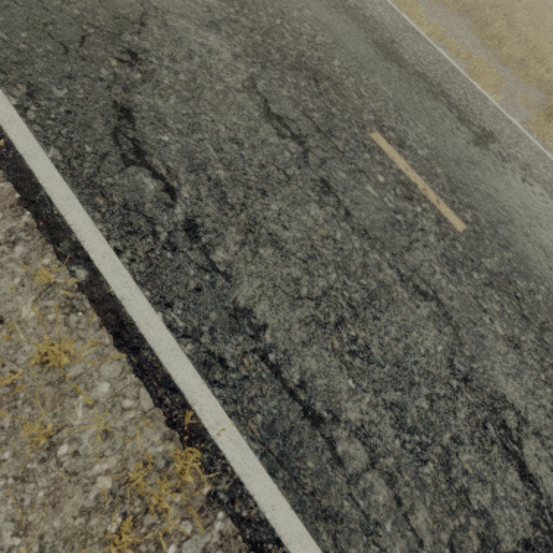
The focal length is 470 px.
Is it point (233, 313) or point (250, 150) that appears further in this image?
point (250, 150)

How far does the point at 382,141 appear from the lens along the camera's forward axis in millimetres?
5590

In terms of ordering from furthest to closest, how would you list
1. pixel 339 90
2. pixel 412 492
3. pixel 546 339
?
pixel 339 90 → pixel 546 339 → pixel 412 492

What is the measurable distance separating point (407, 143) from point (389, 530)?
4162mm

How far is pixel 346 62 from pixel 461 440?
4665mm

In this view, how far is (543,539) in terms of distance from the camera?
410 cm

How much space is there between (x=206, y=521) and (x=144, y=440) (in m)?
0.61

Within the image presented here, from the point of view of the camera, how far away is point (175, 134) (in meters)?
4.17

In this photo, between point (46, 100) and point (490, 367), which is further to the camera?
point (490, 367)

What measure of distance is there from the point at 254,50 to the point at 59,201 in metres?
3.17

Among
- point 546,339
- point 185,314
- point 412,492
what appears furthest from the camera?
point 546,339

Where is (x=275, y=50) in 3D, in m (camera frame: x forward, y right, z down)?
(5.47, -0.03, -2.80)

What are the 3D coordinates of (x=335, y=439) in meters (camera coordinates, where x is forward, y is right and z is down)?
(3.64, 0.39, 1.14)

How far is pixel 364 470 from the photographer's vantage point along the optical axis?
364 cm

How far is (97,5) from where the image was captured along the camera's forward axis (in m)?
4.44

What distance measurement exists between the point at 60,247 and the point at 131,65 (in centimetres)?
211

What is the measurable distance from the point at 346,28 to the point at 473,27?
15.7 feet

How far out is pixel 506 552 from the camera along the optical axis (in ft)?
12.8

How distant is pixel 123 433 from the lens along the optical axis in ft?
10.2

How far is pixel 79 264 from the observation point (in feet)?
10.9

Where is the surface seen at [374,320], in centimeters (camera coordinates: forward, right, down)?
(428, 82, 34)

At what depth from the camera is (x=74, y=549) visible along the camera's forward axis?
276 centimetres

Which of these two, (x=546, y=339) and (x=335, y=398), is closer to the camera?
(x=335, y=398)
